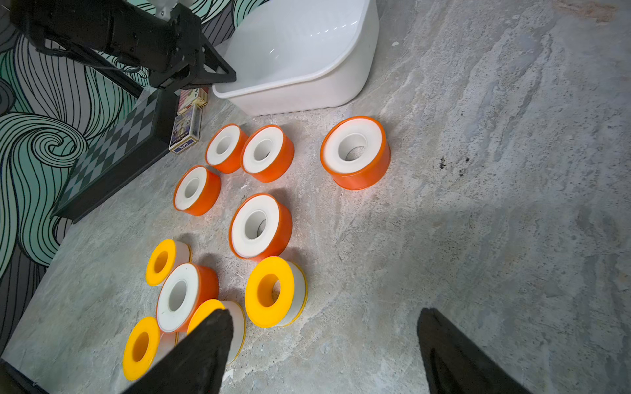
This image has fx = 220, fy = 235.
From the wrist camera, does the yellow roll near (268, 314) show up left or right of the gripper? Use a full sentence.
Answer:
The lateral correction needed for the yellow roll near (268, 314) is to the left.
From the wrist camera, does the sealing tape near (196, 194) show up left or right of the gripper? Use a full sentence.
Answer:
The lateral correction needed for the sealing tape near (196, 194) is to the left.
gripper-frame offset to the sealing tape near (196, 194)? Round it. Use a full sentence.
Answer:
The TCP reaches the sealing tape near (196, 194) after a tool-frame translation of 17 cm left, 5 cm down and 21 cm forward.
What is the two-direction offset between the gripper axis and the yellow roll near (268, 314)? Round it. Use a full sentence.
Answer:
The alignment correction needed for the yellow roll near (268, 314) in the tool frame is 5 cm left and 9 cm down.
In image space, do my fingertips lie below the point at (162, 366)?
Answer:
No.
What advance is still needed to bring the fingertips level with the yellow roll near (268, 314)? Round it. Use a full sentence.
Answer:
Ignoring sideways offset, the yellow roll near (268, 314) is ahead of the fingertips along the gripper's pointing direction by 7 cm.
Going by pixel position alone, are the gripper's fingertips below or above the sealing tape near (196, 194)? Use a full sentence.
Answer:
In the frame, the gripper's fingertips are below the sealing tape near (196, 194).
